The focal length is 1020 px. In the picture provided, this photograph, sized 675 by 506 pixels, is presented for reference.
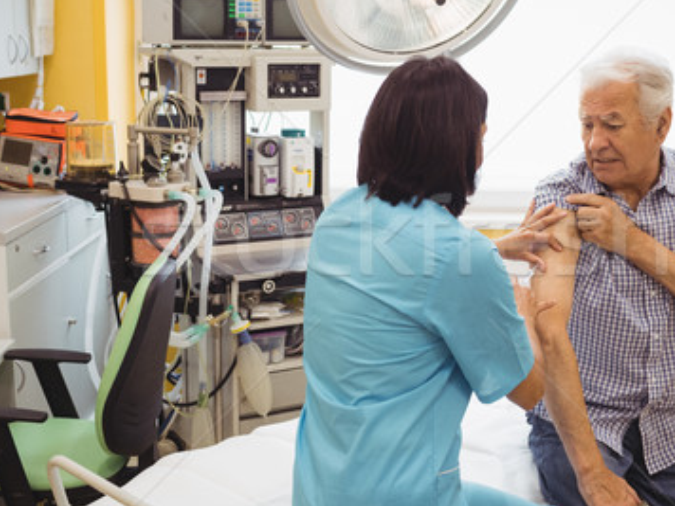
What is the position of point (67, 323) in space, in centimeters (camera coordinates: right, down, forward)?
(-85, 22, 330)

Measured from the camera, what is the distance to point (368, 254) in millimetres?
1426

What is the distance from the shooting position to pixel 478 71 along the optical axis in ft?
13.0

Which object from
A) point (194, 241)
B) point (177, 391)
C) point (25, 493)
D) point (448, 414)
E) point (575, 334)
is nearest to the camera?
point (448, 414)

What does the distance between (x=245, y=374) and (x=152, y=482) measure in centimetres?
111

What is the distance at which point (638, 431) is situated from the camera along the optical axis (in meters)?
1.86

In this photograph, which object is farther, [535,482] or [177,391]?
[177,391]

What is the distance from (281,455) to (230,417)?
44.9 inches

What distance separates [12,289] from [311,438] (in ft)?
4.97

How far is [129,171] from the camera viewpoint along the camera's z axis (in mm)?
3056

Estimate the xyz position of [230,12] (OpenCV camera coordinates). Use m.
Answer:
(-0.32, -0.71, 3.04)

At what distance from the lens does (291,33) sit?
3125 mm

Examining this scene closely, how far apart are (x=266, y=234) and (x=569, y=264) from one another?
4.82ft

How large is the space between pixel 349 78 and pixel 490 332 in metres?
2.61

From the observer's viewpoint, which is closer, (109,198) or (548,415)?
(548,415)

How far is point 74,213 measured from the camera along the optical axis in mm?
3397

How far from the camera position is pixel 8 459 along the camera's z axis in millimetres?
2257

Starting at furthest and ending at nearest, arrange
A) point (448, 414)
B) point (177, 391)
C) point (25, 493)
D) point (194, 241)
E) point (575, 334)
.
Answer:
1. point (177, 391)
2. point (194, 241)
3. point (25, 493)
4. point (575, 334)
5. point (448, 414)

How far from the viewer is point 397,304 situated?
4.60 ft

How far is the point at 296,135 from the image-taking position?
10.6 feet

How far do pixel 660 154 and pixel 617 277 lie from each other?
0.27m

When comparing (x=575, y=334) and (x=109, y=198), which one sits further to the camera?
(x=109, y=198)

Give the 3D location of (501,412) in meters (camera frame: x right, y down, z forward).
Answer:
(0.35, 0.34, 2.18)
